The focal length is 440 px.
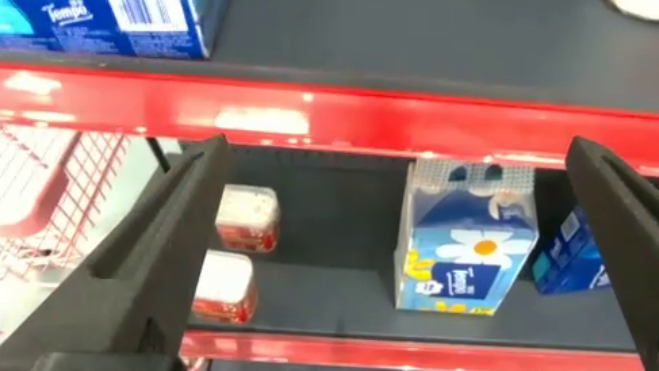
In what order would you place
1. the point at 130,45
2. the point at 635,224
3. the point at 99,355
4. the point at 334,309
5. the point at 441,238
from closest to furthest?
1. the point at 99,355
2. the point at 635,224
3. the point at 130,45
4. the point at 441,238
5. the point at 334,309

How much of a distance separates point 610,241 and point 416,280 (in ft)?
1.57

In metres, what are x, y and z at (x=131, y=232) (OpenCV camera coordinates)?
(-0.038, 0.009, 0.088)

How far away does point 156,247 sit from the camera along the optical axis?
0.08 m

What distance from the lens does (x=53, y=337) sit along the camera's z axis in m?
0.07

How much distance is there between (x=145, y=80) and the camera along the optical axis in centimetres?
32.0

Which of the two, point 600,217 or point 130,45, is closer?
point 600,217

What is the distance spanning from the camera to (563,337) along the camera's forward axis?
592 mm

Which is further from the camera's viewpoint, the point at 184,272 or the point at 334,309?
the point at 334,309

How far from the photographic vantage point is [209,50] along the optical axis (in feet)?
1.03

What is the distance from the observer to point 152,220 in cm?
9.2

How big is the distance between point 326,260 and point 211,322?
0.18 m

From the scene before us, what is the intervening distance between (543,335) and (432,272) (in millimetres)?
205

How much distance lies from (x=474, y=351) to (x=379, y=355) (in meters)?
0.13

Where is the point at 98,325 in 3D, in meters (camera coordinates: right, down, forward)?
(-0.035, 0.021, 0.070)

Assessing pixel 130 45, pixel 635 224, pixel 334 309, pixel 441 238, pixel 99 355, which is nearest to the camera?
pixel 99 355

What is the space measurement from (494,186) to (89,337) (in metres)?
0.48

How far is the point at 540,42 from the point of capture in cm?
31.0

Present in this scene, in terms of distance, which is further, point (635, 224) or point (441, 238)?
point (441, 238)

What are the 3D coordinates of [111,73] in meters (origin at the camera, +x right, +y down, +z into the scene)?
(-0.153, -0.079, 0.319)

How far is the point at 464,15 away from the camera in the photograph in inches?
13.15

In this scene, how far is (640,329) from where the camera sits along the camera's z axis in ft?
0.28
